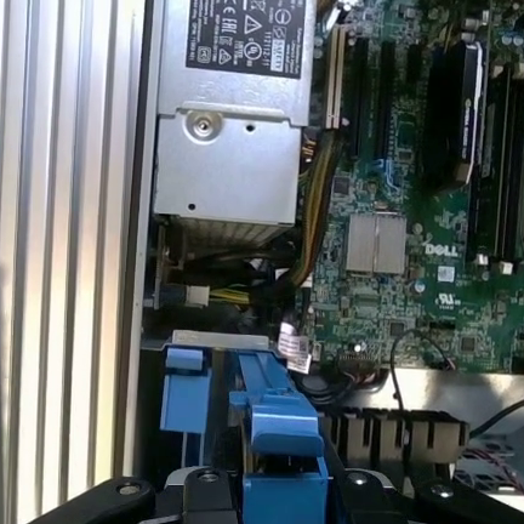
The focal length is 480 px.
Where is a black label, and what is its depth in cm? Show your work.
Position in the image: (254, 36)
Edges: (188, 31), (302, 39)
Apparent size = √((302 - 188)² + (39 - 31)²) = 114 px
Real size ≈ 5.0 cm
Depth = focal length × real size / apparent size = 480 × 5.0 / 114 = 21.1 cm
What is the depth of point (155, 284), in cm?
23.0
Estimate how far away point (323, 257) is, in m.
0.36
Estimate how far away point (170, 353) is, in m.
0.22
